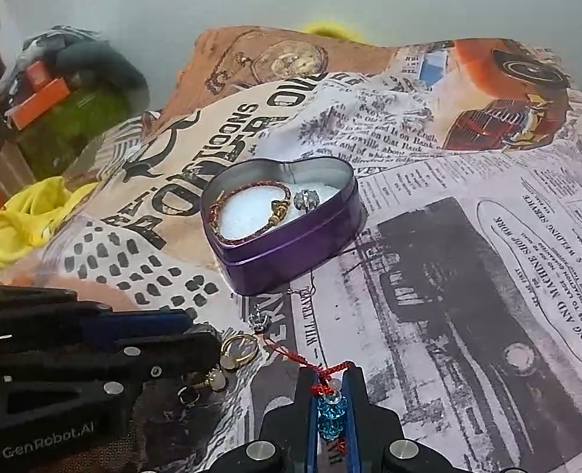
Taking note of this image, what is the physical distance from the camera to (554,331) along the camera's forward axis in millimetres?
126

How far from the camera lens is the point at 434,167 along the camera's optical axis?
0.251m

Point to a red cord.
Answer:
[320,369]

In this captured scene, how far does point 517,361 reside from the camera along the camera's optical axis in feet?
0.394

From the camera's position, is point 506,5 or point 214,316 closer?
point 214,316

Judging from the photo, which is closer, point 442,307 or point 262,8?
point 442,307

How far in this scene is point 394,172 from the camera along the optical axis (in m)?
0.258

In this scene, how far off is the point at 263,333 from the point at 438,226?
11.7cm

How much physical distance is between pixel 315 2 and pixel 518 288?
1.396 meters

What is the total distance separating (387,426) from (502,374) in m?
0.070

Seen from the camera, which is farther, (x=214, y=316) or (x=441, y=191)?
(x=441, y=191)

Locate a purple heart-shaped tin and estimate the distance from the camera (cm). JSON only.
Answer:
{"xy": [297, 255], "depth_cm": 19.7}

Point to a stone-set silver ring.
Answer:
(306, 200)

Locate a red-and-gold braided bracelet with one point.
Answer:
[247,237]

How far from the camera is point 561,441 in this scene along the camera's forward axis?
0.283ft

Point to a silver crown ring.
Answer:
(262, 321)

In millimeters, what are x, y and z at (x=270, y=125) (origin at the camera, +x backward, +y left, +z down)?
(-336, 21, -106)

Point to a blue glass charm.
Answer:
(332, 416)

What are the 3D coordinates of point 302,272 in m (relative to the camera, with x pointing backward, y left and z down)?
(-0.205, -0.007, 0.021)

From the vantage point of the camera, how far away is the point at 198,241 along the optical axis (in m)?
0.249

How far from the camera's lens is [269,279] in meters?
0.197

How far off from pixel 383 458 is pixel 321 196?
0.167m

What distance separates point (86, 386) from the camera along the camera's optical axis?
0.322ft
